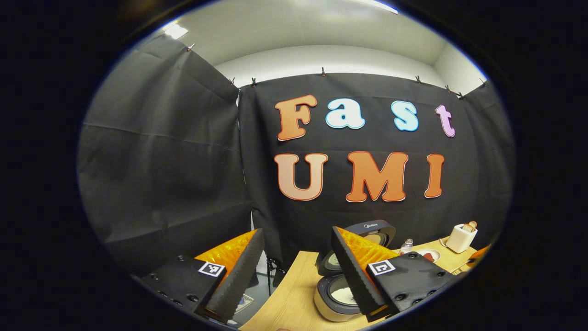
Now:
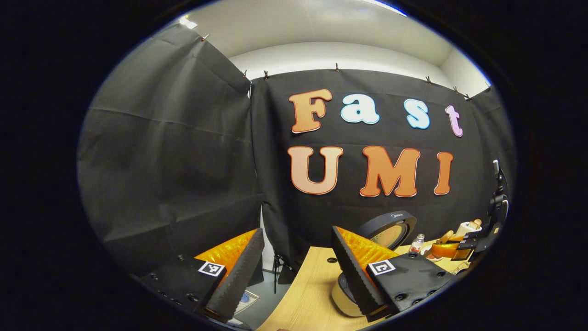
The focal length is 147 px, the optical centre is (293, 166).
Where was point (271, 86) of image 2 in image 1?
[258, 93]
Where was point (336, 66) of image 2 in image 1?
[322, 70]
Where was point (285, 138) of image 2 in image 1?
[272, 145]
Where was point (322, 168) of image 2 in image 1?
[308, 175]
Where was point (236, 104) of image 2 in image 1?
[223, 113]
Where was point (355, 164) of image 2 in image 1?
[340, 170]
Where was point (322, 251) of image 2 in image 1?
[311, 255]
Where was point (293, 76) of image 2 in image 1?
[279, 83]
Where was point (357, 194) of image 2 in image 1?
[343, 199]
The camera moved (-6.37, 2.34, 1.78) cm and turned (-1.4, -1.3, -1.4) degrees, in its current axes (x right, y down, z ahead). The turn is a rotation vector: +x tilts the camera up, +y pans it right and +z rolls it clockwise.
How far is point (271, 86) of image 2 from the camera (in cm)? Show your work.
Same point in image 1: (258, 93)
Lens distortion: too large to triangulate
Depth by eye ≈ 93.9 cm
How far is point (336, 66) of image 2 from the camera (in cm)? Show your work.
Same point in image 1: (322, 70)
Lens distortion: too large to triangulate
Depth by eye ≈ 80.9 cm
